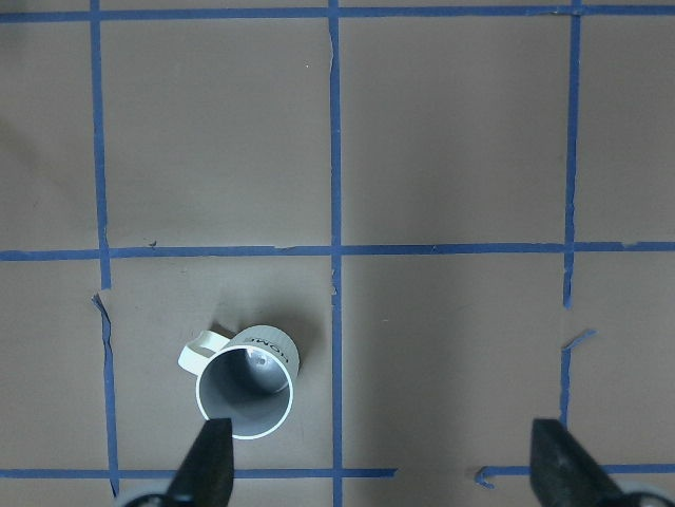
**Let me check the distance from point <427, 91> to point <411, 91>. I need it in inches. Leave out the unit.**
0.6

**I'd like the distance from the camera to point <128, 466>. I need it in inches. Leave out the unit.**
20.6

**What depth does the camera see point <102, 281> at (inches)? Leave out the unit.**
20.0

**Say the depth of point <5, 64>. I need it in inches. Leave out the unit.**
19.3

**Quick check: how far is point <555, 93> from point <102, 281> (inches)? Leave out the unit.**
19.7

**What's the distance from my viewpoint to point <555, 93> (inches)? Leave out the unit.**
19.3

